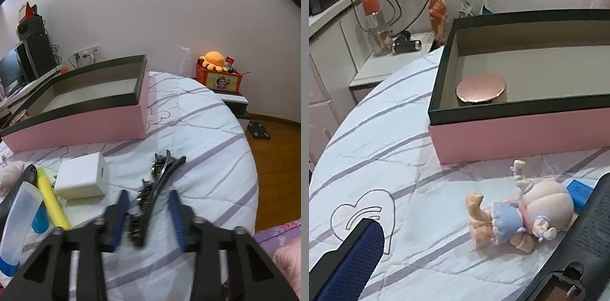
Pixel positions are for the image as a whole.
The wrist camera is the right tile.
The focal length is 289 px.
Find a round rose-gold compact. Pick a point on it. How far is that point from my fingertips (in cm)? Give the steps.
Where the fingertips would meet: at (500, 212), depth ≈ 13.1 cm
Round rose-gold compact: at (481, 88), depth ≈ 25.7 cm
Forward = object depth - fingertip depth = 25.7 - 13.1 = 12.6 cm
Right of the fingertips ≈ -1.7 cm
Down from the fingertips ≈ -7.9 cm
Straight-line distance = √(forward² + right² + down²) = √(12.6² + (-1.7)² + (-7.9)²) = 15.0 cm
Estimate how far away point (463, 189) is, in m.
0.242
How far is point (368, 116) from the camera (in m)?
0.331
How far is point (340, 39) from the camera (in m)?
0.921
